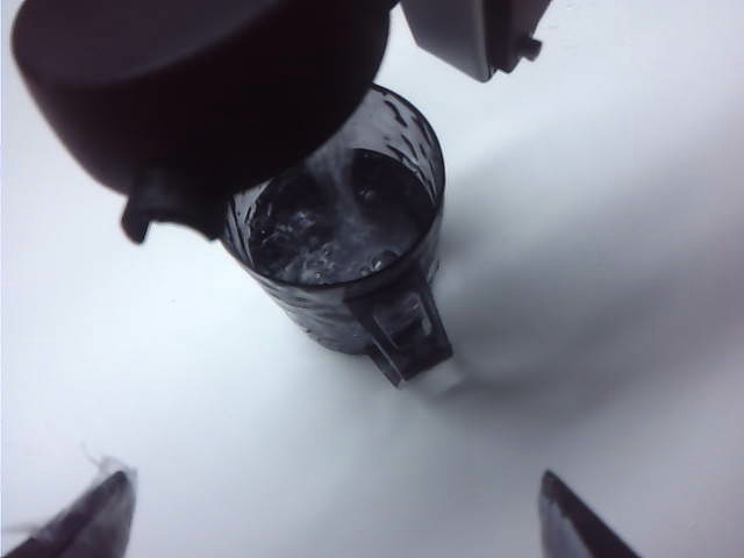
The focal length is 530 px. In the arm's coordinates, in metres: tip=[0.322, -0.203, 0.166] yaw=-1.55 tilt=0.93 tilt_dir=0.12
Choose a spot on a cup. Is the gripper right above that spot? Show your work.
Cup: at (357, 293)
Going straight down, the gripper lands at: (398, 507)
Gap right in the picture ~ -0.005 m
Gap up in the picture ~ 0.057 m
Picture right, in the arm's axes = (cos(yaw), sin(yaw)) = (cos(-1.55), sin(-1.55)) = (0.021, -1.000)
Picture up, in the arm's axes = (-sin(yaw), cos(yaw)) = (1.000, 0.021)
Move = gap right * picture right + gap up * picture up = -0.005 * (0.021, -1.000) + 0.057 * (1.000, 0.021) = (0.057, 0.006) m
Goal = tip + move = (0.322, -0.203) + (0.057, 0.006) = (0.379, -0.197) m
Length of the move = sqrt(0.057**2 + 0.006**2) = 0.057 m
Lined up (within 0.02 m)? 0.057 >= 0.02, so no
